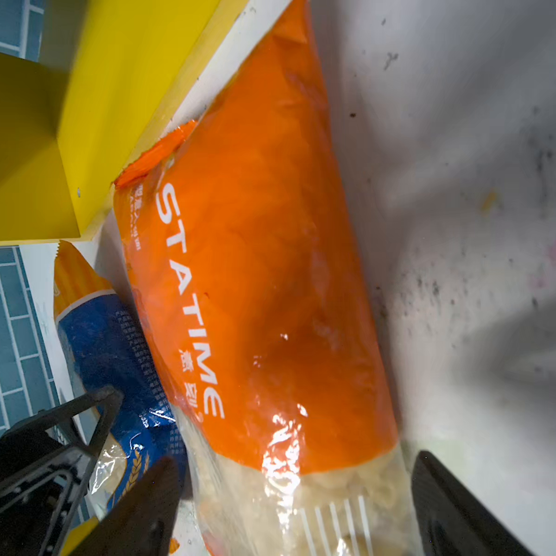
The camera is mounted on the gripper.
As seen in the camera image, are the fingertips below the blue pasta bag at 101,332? Yes.
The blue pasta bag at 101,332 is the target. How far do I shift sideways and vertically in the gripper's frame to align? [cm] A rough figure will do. Go 16cm to the left and 6cm down.
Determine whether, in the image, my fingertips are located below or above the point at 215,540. In the image, the fingertips are above the point at 215,540.
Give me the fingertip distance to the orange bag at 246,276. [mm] 57mm, roughly.
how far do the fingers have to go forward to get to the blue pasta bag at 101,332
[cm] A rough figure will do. 16cm forward.
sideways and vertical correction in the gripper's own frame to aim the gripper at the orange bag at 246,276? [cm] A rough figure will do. Shift 1cm to the left and 4cm up.
